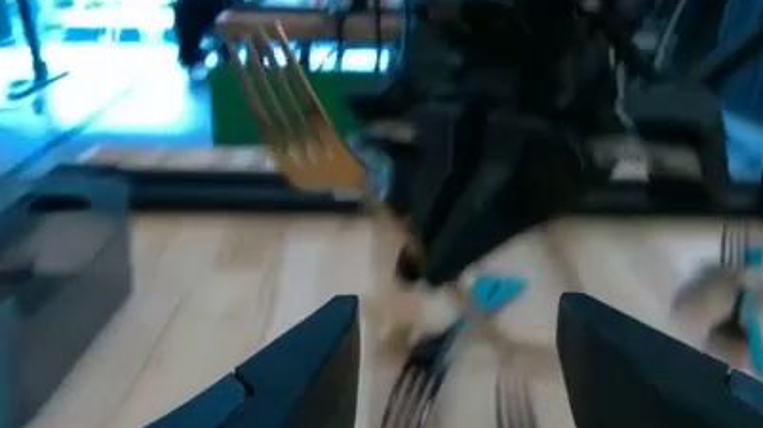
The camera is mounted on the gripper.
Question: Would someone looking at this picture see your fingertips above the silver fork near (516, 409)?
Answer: yes

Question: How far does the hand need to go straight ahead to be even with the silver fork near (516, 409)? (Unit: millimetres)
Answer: 205 mm

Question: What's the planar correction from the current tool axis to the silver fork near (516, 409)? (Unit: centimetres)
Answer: 5.7 cm right, then 17.6 cm down

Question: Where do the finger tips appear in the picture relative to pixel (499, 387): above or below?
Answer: above

